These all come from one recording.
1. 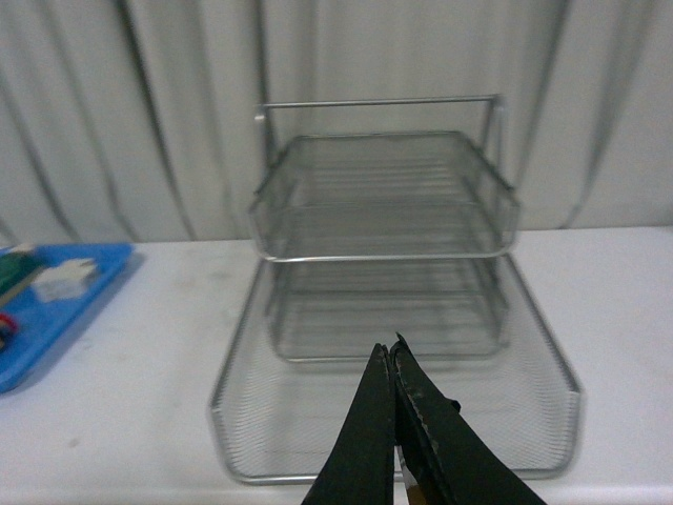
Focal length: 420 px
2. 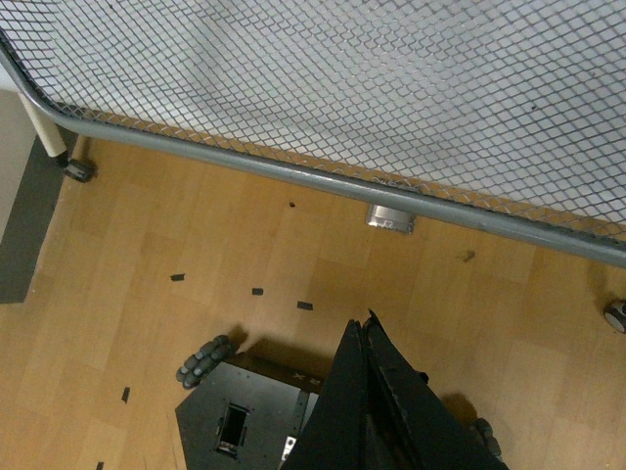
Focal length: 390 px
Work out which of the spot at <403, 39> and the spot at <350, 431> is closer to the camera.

the spot at <350, 431>

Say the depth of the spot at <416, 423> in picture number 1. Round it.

7 cm

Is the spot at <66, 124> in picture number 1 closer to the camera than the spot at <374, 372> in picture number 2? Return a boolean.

false

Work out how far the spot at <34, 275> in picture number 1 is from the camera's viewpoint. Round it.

68 cm

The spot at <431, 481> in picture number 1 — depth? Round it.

7 cm

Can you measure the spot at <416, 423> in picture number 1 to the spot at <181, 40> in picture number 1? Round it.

63 cm

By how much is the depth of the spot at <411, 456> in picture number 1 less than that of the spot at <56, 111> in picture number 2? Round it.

11 cm

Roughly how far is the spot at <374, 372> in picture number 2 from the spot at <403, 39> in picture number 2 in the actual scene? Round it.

19 cm

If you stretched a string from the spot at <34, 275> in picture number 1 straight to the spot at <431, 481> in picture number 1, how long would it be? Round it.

79 cm

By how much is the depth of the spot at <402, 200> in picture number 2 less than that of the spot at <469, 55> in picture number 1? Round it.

42 cm

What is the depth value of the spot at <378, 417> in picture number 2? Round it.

8 cm

